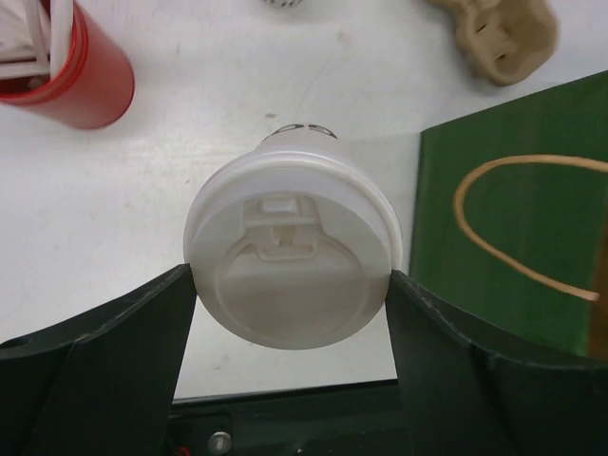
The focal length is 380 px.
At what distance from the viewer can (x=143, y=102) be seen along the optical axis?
1.374 ft

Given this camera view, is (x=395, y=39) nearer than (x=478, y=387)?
No

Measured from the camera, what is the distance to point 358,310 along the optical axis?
155mm

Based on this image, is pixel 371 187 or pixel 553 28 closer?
pixel 371 187

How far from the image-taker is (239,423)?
47.9cm

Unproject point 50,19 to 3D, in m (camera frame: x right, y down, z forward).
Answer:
(-0.188, -0.159, 0.277)

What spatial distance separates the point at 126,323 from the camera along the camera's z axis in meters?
0.091

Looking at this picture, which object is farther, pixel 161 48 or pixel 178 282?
pixel 161 48

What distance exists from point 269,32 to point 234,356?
0.393 metres

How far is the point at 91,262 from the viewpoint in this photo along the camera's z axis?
429 mm

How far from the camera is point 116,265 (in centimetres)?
43.3

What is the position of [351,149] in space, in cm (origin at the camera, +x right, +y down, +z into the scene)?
(6.1, -10.3, 46.4)

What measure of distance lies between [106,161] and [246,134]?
6.32 inches

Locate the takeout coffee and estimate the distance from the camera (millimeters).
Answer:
[289, 256], 142 millimeters

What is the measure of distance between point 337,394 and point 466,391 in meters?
0.465

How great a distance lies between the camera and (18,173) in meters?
0.406

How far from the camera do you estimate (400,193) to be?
0.481 meters

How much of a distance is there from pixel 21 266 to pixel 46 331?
426mm
